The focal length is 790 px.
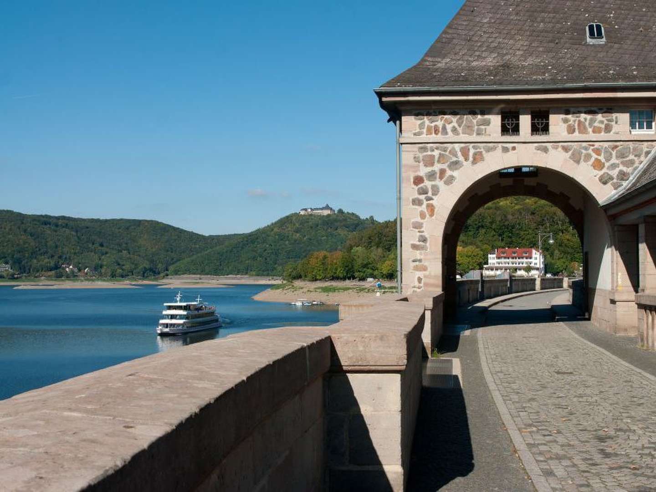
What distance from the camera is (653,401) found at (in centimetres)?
878

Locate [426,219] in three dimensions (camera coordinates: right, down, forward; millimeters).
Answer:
(2148, -581, 17312)

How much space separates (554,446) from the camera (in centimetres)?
679

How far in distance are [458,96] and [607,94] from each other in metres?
3.08

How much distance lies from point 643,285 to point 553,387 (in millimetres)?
6013

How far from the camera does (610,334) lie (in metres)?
17.2

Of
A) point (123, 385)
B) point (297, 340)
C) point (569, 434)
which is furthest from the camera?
point (569, 434)

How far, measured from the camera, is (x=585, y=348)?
47.5 ft

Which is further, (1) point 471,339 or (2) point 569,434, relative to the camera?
(1) point 471,339

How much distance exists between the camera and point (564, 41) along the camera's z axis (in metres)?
18.1

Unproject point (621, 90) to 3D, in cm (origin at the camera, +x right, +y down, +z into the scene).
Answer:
(615, -325, 1666)

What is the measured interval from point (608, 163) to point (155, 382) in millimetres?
16174

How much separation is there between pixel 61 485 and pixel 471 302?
1278 inches

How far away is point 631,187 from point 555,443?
10.6 meters

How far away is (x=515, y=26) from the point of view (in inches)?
728

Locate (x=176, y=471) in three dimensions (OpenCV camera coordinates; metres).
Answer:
(-0.42, 0.62, 2.19)

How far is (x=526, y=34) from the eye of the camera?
18.3 m

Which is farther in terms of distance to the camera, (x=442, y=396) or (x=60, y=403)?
(x=442, y=396)

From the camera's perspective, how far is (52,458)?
1.75 m

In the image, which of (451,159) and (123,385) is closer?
(123,385)

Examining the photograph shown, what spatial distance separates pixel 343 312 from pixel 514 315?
1551 cm

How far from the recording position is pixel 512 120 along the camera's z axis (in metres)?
17.5

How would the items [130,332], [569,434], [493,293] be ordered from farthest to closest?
[130,332], [493,293], [569,434]
